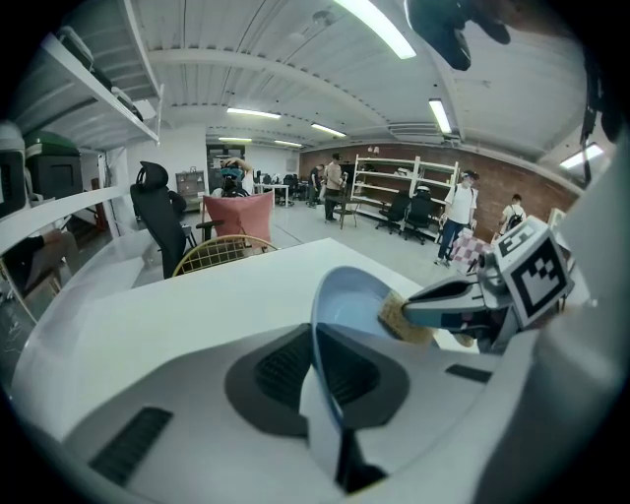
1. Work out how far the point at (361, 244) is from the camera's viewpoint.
From the viewpoint of this photo, the point at (361, 244) is 8.6ft away.
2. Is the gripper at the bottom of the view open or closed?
It is closed on the rim of a blue dish.
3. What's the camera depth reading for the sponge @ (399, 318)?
The depth at the sponge @ (399, 318) is 0.6ft.
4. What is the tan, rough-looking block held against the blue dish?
It looks like a sponge.
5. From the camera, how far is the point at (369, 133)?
The distance between the lens and the point at (369, 133) is 12.4ft.
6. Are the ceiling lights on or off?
Switched on
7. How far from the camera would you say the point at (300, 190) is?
The point at (300, 190) appears at a camera distance of 19.1ft.
